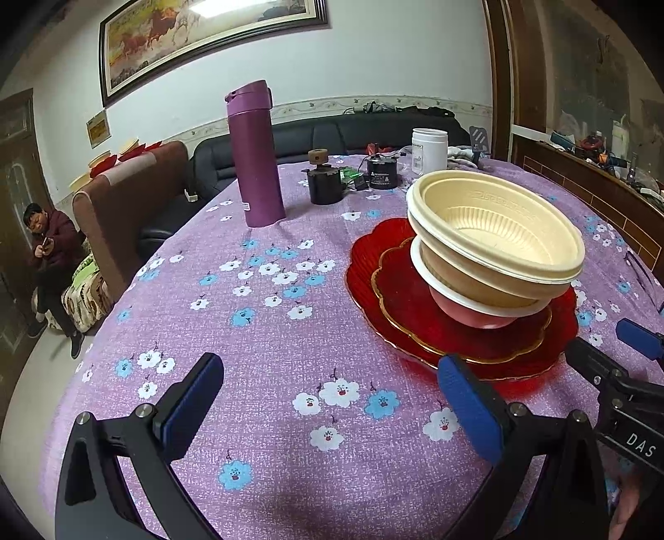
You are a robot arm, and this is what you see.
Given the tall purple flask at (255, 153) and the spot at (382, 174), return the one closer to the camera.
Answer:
The tall purple flask is nearer.
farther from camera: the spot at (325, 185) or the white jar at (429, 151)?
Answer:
It would be the white jar.
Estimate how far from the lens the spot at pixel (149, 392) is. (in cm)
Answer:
Roughly 16.0 cm.
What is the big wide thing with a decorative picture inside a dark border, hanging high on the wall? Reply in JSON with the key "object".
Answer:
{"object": "framed painting"}
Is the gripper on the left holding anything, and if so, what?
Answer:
Nothing, it's empty
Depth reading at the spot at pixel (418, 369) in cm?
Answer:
17.0 cm or so.
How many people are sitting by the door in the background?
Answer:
There is one person sitting there.
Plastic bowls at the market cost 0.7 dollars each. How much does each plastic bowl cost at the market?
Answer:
Each plastic bowl costs 0.7 dollars.
